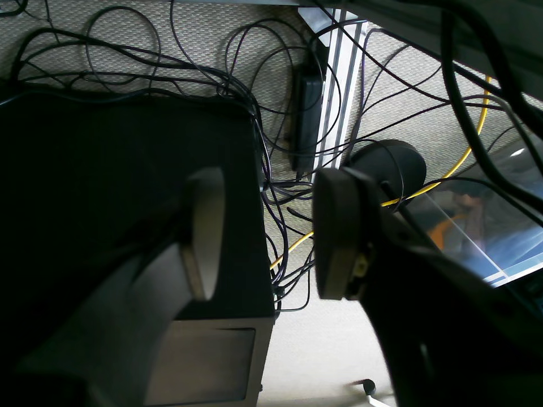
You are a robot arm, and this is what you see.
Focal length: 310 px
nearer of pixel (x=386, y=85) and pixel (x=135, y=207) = pixel (x=135, y=207)
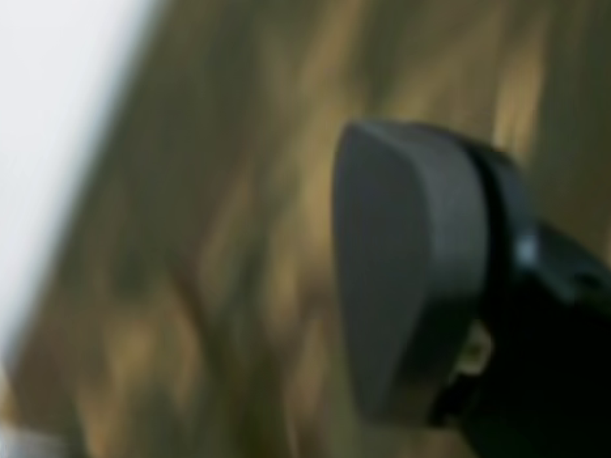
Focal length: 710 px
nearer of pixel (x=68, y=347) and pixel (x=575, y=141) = pixel (x=575, y=141)
